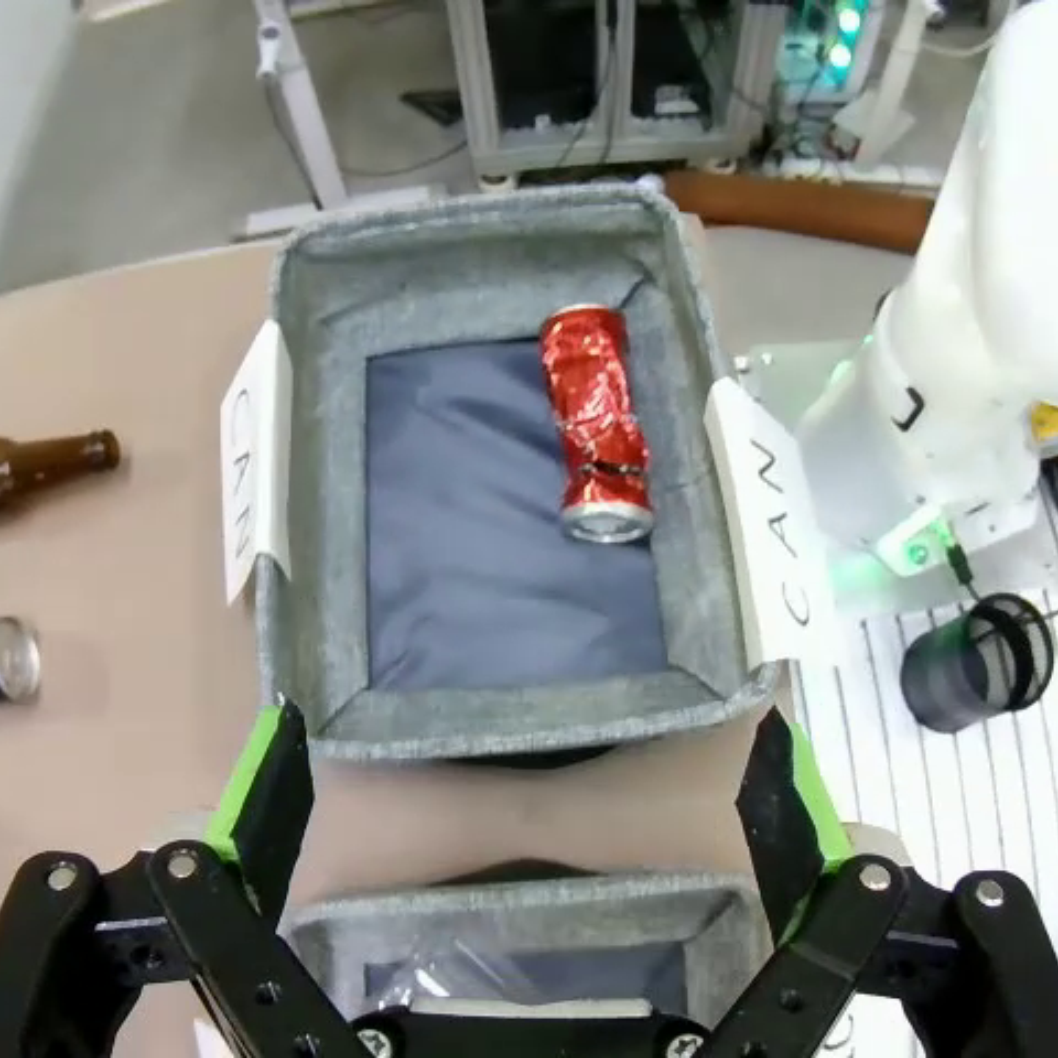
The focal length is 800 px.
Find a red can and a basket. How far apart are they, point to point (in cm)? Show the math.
Red can: pixel (596, 417), depth ≈ 41.6 cm
Basket: pixel (492, 702), depth ≈ 39.9 cm
Gap in the image plane ≈ 15.7 cm
Depth gap = 41.6 − 39.9 = 1.7 cm
Straight-line distance = √(gap in the image plane² + depth gap²) = √(15.7² + 1.7²) = 15.8 cm
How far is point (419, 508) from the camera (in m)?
0.45
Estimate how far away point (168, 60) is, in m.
2.07
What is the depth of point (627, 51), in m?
1.30
